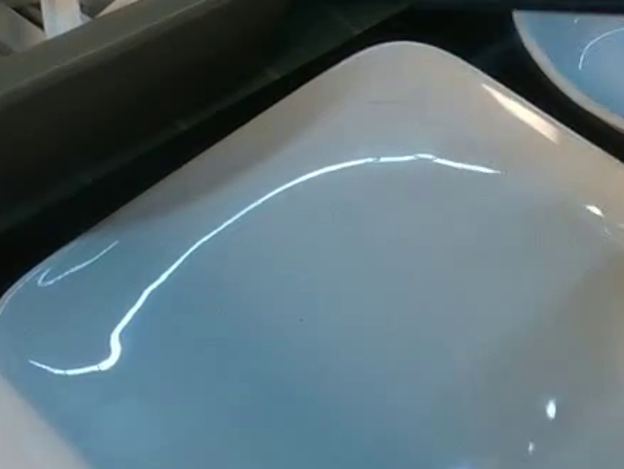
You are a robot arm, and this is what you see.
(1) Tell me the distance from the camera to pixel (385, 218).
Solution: The depth at pixel (385, 218) is 47.4 centimeters.
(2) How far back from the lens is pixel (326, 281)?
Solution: Seen from the camera, pixel (326, 281) lies at a depth of 45.1 centimeters.
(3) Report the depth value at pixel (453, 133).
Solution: Relative to the camera, pixel (453, 133) sits at a depth of 50.0 centimeters.
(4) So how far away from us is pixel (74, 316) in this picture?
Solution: The estimated depth of pixel (74, 316) from the camera is 42.1 centimeters.
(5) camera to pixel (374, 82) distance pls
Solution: Pixel (374, 82) lies at roughly 50.9 centimeters from the camera.
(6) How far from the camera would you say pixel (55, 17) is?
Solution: The distance from the camera to pixel (55, 17) is 46.2 centimeters.
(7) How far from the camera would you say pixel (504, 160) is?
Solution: In this image, the depth of pixel (504, 160) is roughly 49.3 centimeters.
